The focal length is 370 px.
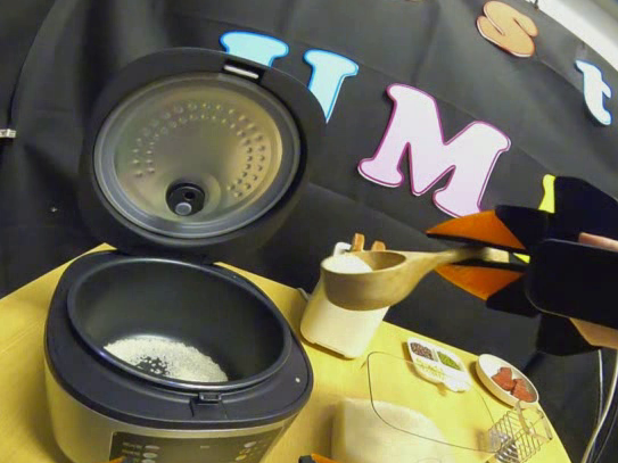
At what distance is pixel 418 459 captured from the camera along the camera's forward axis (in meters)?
0.324

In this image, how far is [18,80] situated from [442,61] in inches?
41.71

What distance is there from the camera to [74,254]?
0.797 m

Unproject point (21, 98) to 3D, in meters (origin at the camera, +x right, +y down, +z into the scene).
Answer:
(-0.664, -0.434, 0.646)

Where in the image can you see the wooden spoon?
(389, 274)

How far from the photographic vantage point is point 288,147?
365mm

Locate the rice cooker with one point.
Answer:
(173,382)

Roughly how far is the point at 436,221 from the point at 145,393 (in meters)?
0.853

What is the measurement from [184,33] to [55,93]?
0.364 meters

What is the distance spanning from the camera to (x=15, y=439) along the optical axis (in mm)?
195

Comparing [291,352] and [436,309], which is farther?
[436,309]

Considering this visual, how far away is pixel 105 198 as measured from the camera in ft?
1.055

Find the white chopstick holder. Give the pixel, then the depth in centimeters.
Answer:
[338, 320], 60.1 centimeters

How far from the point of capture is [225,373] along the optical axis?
37.3cm

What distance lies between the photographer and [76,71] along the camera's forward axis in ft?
2.314

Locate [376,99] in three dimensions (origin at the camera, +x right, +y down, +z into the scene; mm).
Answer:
(180, -369, 836)

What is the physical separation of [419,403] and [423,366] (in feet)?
0.392

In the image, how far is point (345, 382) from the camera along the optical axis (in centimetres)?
54.6

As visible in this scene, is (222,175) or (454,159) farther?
(454,159)

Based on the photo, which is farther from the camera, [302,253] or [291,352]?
[302,253]
